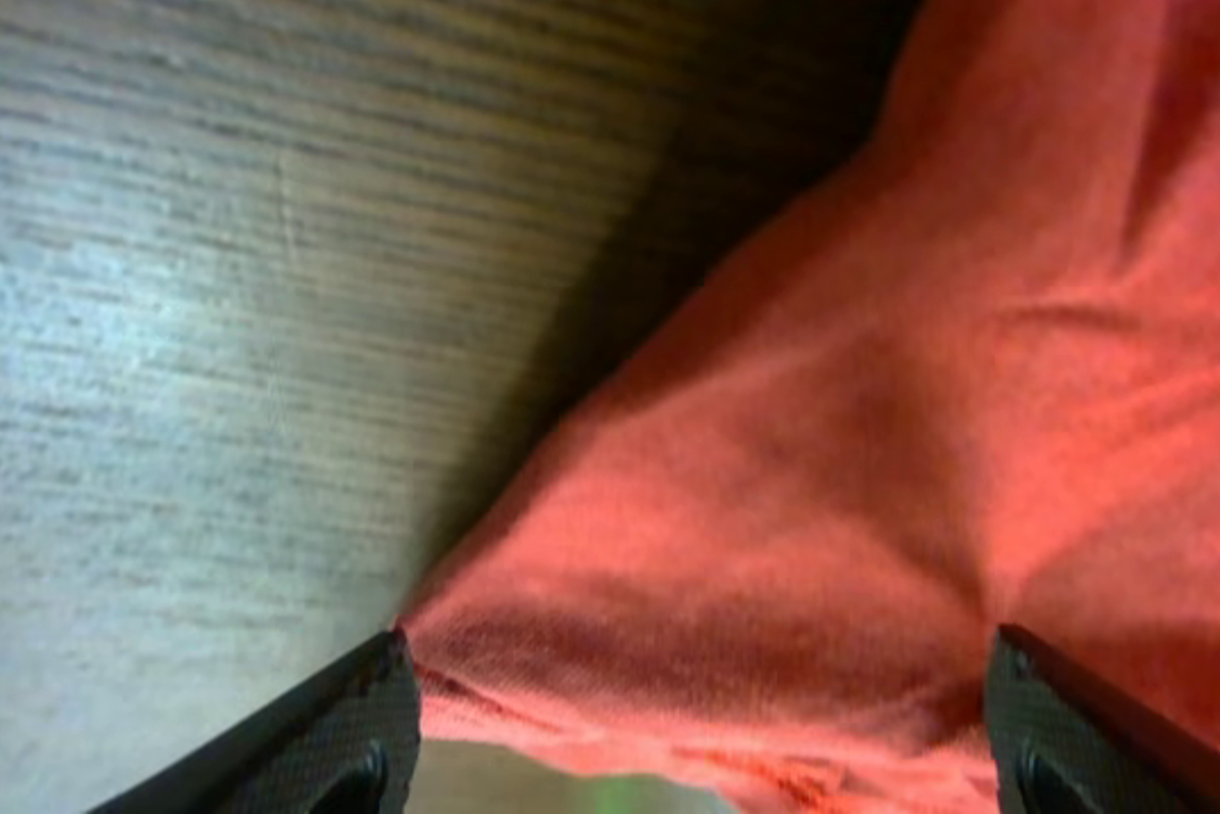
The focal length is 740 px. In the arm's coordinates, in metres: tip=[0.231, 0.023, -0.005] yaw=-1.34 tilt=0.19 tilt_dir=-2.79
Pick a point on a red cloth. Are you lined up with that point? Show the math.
Red cloth: pixel (1030, 396)
Going straight down, the gripper lands at: (700, 665)
Error right in the picture: about 0.032 m
Error up in the picture: about 0.041 m
Picture right, in the arm's axes = (cos(yaw), sin(yaw)) = (cos(-1.34), sin(-1.34)) = (0.229, -0.973)
Picture up, in the arm's axes = (-sin(yaw), cos(yaw)) = (0.973, 0.229)
Move = error right * picture right + error up * picture up = 0.032 * (0.229, -0.973) + 0.041 * (0.973, 0.229) = (0.047, -0.022) m
New position = tip + move = (0.231, 0.023) + (0.047, -0.022) = (0.278, 0.001) m
Length of the move = sqrt(0.047^2 + (-0.022)^2) = 0.052 m
Lined up (within 0.02 m)? 0.052 >= 0.02, so no
